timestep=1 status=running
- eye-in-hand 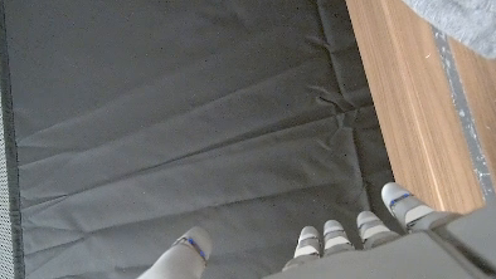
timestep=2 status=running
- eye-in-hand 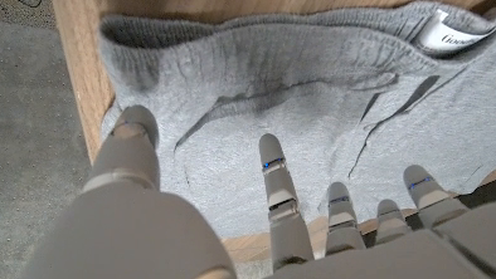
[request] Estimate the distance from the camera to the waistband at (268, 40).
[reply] 17.5 cm
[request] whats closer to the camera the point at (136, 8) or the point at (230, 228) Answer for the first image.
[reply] The point at (230, 228)
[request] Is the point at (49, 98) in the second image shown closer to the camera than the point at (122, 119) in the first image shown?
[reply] No
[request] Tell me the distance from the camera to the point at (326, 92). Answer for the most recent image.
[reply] 22.2 cm
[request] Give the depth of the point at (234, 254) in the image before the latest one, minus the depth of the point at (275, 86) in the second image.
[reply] 27.8 cm
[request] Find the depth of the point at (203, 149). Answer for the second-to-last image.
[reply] 54.4 cm
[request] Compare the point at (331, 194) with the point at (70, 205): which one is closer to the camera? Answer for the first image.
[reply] The point at (331, 194)
